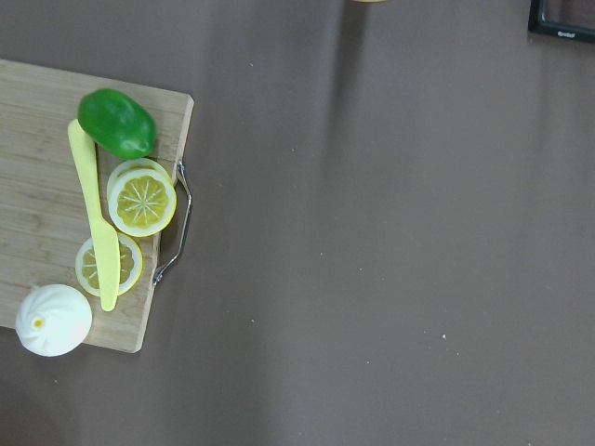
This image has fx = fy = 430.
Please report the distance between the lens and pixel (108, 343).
37.8 centimetres.
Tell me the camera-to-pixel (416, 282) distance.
39.8 centimetres.
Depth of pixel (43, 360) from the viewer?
39.0 centimetres.
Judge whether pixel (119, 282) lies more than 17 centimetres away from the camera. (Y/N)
Y.
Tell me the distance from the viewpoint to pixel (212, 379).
39.0 centimetres.
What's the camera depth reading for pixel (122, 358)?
39.1 centimetres.
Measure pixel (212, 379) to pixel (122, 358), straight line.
8.5 centimetres.
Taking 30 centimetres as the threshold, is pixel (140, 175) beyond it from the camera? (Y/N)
Y.
